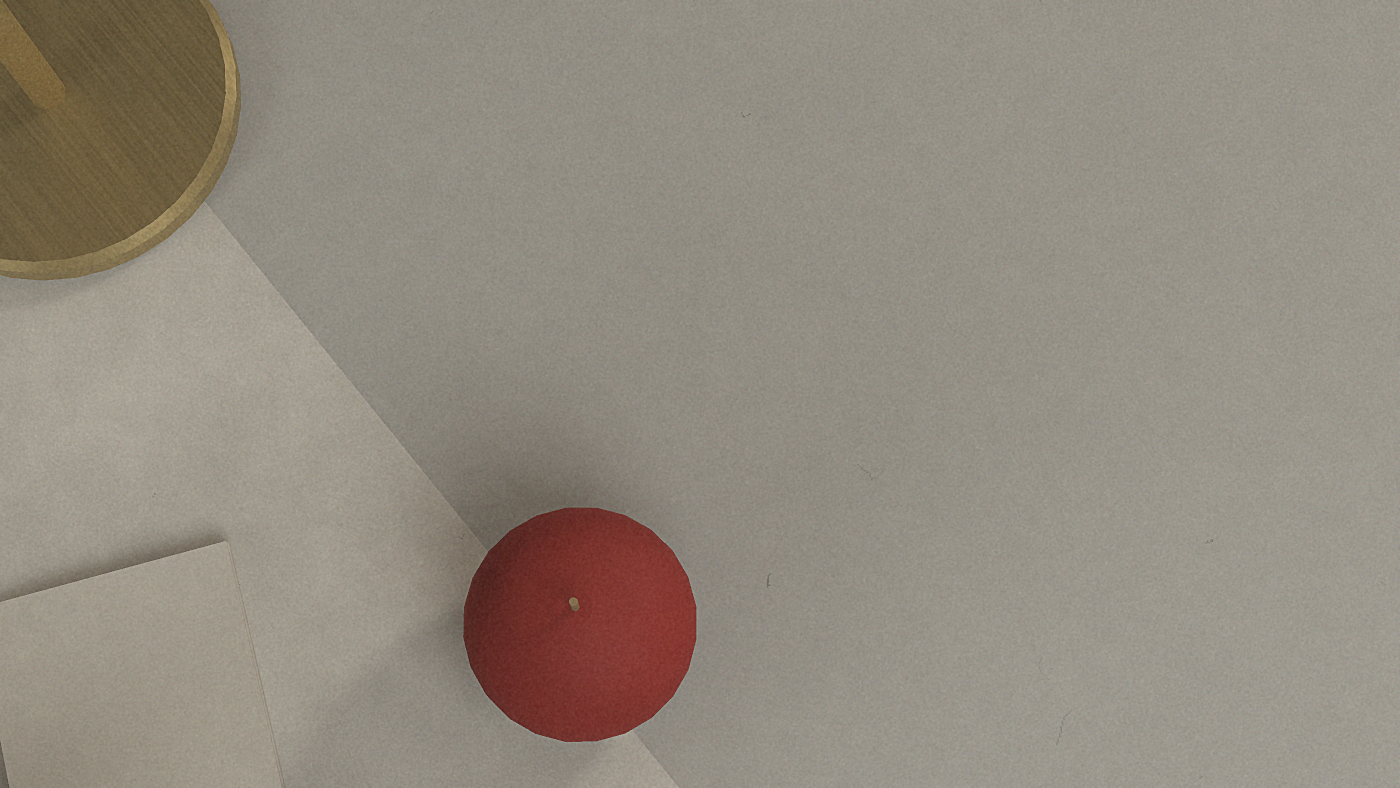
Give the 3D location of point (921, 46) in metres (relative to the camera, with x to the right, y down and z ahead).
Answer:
(0.078, -0.122, 0.737)

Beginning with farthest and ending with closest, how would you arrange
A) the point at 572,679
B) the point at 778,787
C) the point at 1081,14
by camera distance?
the point at 1081,14, the point at 778,787, the point at 572,679

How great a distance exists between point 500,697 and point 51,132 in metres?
0.254

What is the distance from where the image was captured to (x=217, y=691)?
669mm

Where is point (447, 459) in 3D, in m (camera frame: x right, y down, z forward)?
(-0.084, 0.022, 0.698)

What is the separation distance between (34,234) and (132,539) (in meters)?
0.108

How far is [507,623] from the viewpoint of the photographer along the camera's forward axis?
62.2 centimetres

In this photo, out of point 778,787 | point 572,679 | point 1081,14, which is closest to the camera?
point 572,679

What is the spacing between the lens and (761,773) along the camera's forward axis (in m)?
0.672

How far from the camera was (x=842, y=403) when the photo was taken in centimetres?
70.4

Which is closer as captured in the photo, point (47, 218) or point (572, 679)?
point (572, 679)

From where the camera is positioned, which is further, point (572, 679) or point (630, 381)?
point (630, 381)

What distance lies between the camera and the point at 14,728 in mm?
666

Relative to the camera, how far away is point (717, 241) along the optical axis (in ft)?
2.356

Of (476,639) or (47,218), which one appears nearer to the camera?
(476,639)

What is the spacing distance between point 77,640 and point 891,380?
0.279 m

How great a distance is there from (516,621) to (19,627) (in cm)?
17.3

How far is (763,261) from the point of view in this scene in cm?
71.6

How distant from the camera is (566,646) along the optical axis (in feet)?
2.023

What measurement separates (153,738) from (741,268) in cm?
24.7

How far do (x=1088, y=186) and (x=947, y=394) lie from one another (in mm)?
90

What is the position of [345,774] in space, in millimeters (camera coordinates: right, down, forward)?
(-114, 122, 671)

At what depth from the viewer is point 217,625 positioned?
2.213ft
